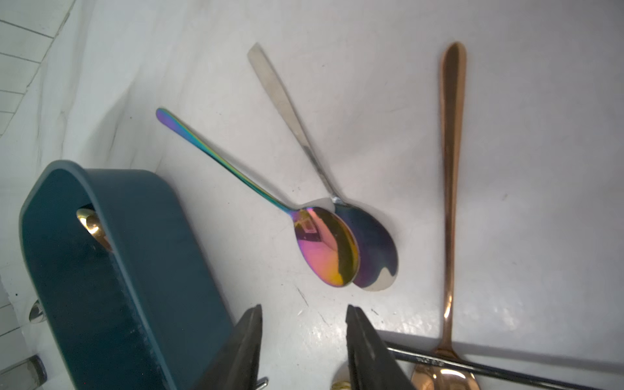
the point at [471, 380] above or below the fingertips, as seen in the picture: Below.
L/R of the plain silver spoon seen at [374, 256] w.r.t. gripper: Right.
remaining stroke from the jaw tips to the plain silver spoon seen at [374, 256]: 3.6 centimeters.
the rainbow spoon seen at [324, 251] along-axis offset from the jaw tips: 4.1 centimeters.
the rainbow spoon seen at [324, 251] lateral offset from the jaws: 1.2 centimeters right.
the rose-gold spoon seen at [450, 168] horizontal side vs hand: Right.
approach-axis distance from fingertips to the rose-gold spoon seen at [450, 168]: 4.8 centimeters.
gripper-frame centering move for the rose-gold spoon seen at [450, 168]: 7.8 centimeters right, 4.8 centimeters up.
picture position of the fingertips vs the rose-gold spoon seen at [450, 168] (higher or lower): Lower.
